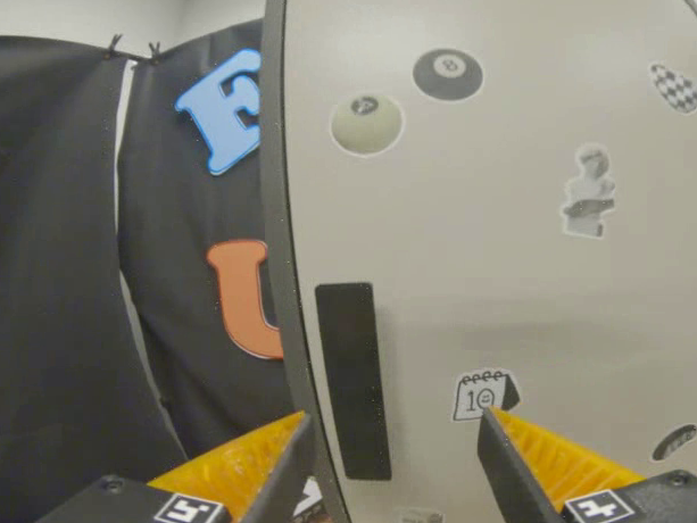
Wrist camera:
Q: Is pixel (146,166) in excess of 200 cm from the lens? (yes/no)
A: no
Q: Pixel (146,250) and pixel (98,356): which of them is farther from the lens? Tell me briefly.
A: Pixel (146,250) is more distant.
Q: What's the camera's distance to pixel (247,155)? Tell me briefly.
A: 81.0 cm from the camera.
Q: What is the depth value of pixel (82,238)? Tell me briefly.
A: Looks like 75.1 cm.
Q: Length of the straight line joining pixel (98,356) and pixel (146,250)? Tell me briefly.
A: Estimated: 34.6 cm.
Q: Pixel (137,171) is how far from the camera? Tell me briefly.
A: Estimated at 87.0 cm.
